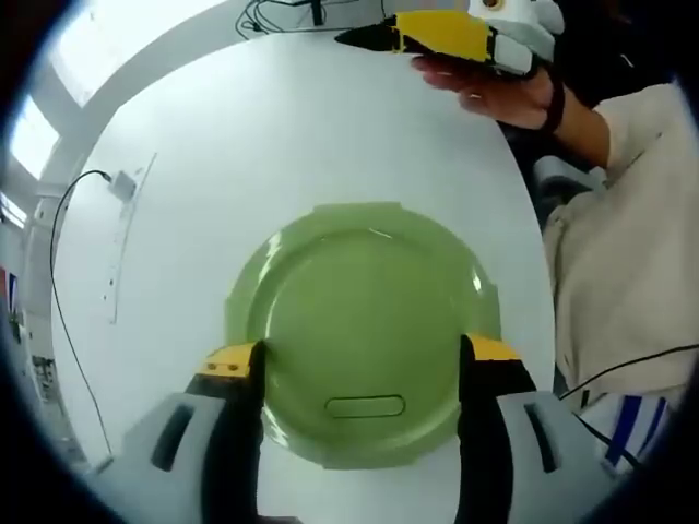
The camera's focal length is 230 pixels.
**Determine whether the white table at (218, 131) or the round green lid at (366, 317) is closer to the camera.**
The nearer one is the round green lid.

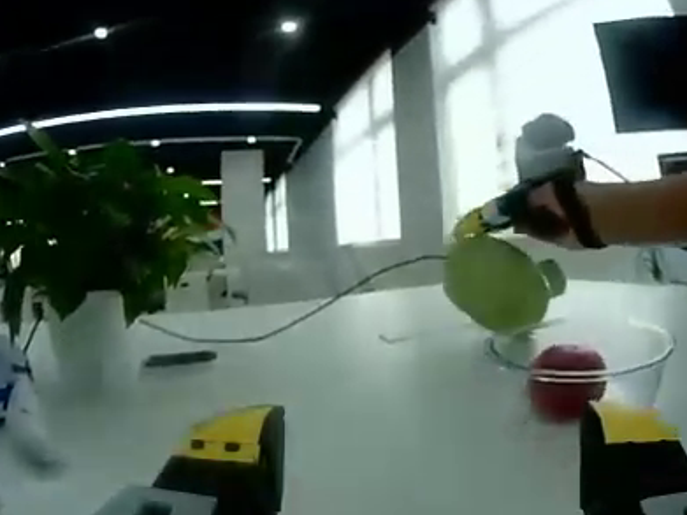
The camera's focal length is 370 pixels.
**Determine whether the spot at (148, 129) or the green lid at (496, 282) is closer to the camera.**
The nearer one is the green lid at (496, 282).

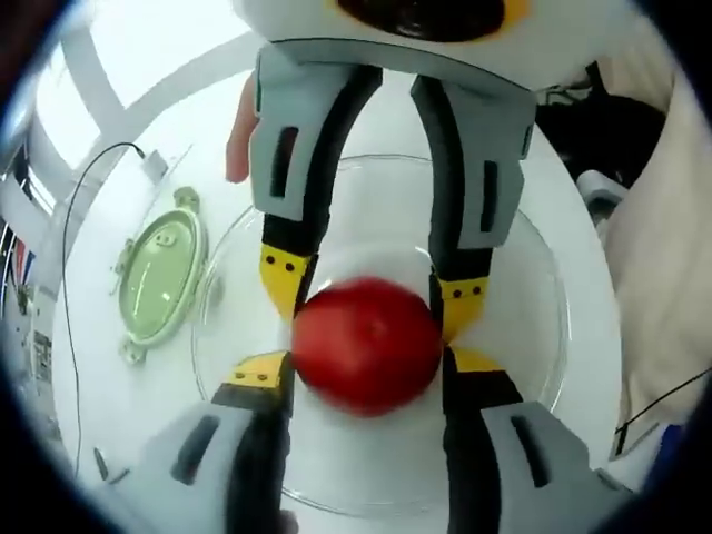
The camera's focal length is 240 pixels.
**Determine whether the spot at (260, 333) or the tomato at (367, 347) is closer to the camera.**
The nearer one is the tomato at (367, 347).

